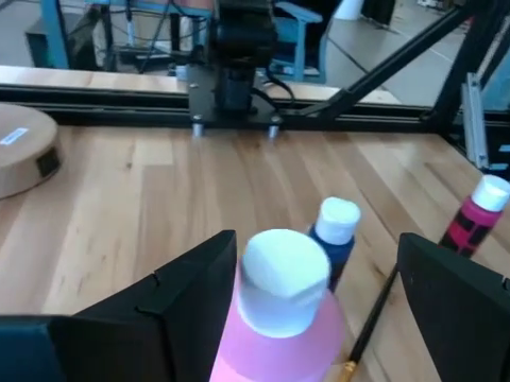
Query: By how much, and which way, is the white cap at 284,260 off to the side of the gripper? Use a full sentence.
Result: Relative to the jaws, the side-to-side position of the white cap at 284,260 is 12 mm to the left.
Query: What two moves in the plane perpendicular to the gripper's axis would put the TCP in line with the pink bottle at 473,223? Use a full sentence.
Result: To line the gripper up with the pink bottle at 473,223 in its own frame, it should move 153 mm to the right and 74 mm down.
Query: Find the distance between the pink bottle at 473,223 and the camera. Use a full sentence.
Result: From the lens, the pink bottle at 473,223 is about 307 mm away.
